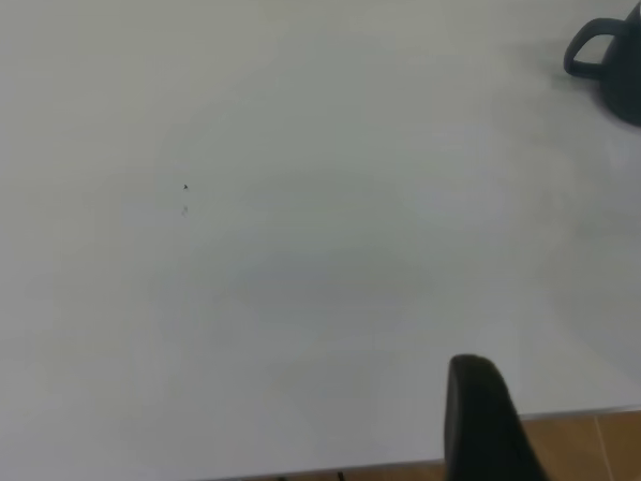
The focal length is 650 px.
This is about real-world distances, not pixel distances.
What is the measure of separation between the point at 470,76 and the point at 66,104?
1.178 ft

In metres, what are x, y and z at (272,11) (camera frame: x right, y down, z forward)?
(-0.045, -0.218, 0.634)

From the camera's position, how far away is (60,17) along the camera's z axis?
64.4 cm

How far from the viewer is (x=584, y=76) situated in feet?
1.847

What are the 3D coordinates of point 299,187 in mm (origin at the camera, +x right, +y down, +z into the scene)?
(-17, -44, 546)

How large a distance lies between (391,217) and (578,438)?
1321 mm

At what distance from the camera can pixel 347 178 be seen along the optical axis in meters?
0.547

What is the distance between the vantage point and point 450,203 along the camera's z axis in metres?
0.530

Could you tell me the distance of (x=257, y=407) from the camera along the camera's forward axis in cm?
46.7

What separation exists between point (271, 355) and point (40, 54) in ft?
1.215

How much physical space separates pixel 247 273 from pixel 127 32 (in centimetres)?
28.0

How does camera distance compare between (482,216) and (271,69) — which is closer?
(482,216)

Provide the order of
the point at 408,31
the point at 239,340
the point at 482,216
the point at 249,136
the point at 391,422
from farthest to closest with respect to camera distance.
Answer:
1. the point at 408,31
2. the point at 249,136
3. the point at 482,216
4. the point at 239,340
5. the point at 391,422

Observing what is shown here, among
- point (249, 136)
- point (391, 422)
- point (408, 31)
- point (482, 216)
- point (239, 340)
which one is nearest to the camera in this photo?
point (391, 422)

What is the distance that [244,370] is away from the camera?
0.479m

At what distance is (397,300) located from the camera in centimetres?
49.6

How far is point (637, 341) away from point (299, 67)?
36.2 cm

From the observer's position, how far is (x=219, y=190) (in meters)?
0.549

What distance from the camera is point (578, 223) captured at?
0.516 metres

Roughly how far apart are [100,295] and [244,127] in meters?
0.187

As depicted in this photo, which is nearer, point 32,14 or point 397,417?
point 397,417

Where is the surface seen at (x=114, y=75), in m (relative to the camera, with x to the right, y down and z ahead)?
(-0.187, -0.150, 0.609)

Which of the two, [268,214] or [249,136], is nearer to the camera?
[268,214]
